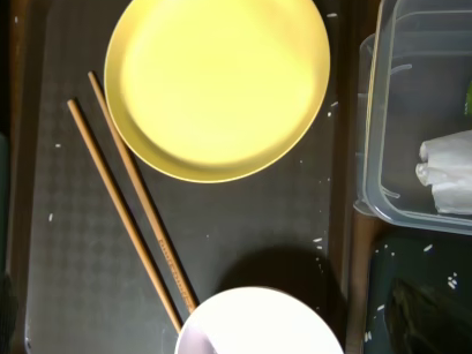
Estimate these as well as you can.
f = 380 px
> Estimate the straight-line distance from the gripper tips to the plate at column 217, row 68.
Roughly 0.25 m.
